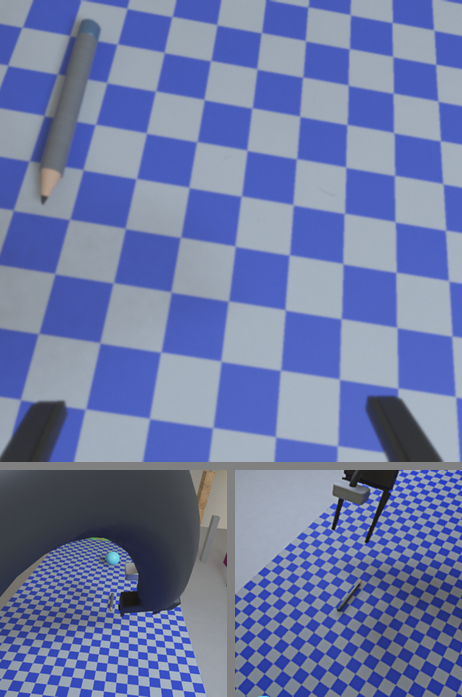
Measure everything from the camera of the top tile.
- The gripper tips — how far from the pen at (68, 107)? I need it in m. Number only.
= 0.133
